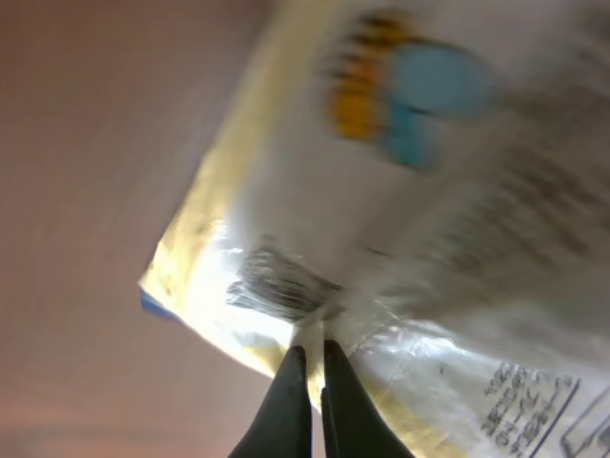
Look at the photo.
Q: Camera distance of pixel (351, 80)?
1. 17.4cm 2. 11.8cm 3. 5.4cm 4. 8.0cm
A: 4
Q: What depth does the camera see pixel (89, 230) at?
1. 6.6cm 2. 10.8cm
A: 2
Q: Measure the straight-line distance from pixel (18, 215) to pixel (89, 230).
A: 2.1cm
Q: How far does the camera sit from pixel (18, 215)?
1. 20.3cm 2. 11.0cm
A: 2
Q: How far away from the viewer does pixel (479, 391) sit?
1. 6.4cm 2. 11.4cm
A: 2
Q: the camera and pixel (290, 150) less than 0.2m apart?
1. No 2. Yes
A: 2
